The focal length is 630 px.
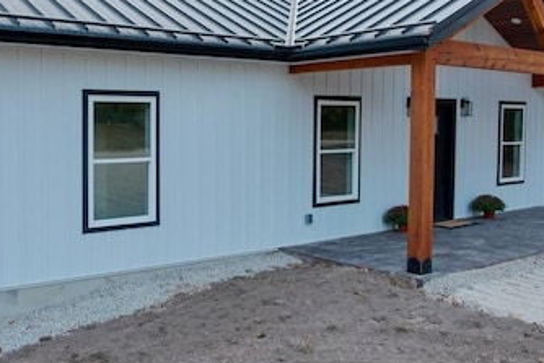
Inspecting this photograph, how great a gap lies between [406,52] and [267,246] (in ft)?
10.2

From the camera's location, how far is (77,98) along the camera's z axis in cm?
647

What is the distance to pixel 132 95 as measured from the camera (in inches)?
273

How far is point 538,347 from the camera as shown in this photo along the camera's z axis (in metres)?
5.39

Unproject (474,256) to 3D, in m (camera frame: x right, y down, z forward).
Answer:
(2.55, 0.94, 8.50)

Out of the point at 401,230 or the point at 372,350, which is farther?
the point at 401,230

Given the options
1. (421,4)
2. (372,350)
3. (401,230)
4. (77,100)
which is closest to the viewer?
(372,350)

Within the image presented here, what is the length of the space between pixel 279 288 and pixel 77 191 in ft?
7.94

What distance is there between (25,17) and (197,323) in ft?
11.2

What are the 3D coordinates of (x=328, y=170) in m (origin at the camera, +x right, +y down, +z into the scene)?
(0.79, -0.17, 9.27)

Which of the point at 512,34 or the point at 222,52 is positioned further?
the point at 512,34

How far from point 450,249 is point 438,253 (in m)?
0.32

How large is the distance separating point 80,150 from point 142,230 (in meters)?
1.23

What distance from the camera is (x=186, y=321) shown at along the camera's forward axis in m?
5.99

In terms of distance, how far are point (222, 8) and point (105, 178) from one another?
126 inches

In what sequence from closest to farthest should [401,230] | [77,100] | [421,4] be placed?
[77,100] → [421,4] → [401,230]

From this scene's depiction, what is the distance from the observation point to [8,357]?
17.4 ft

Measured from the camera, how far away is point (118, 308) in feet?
21.1

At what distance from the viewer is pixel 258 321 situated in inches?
234

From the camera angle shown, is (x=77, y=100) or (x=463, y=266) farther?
(x=463, y=266)

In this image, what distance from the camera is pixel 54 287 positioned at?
6.47m

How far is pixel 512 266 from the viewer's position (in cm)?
823

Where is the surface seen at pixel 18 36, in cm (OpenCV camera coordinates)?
(-241, -138, 568)
